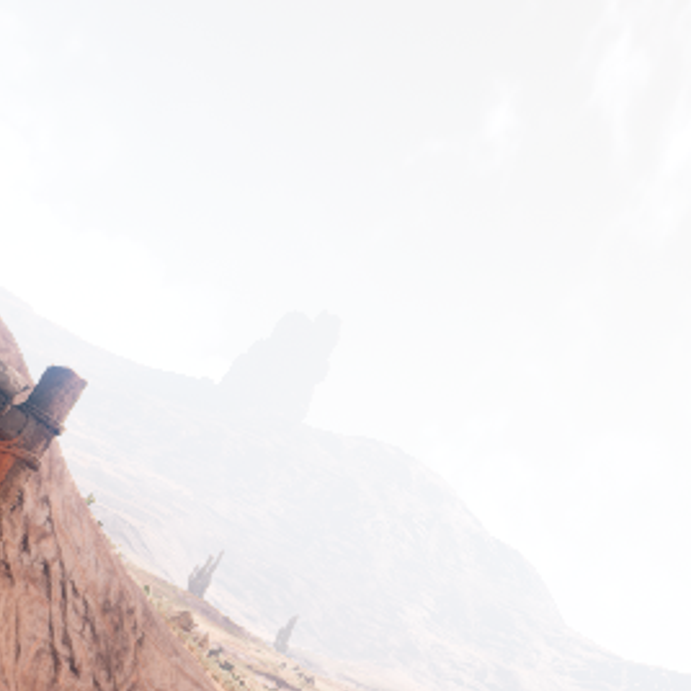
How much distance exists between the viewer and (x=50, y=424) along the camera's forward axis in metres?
6.43

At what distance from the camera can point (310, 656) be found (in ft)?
243

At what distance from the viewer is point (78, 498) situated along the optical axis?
11370 mm

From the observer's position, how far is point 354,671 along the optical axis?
73.0 meters

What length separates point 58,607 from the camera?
9779mm

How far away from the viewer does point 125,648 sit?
10.5 metres

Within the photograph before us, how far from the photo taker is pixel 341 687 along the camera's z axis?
58681 millimetres

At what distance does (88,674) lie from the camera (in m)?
9.62
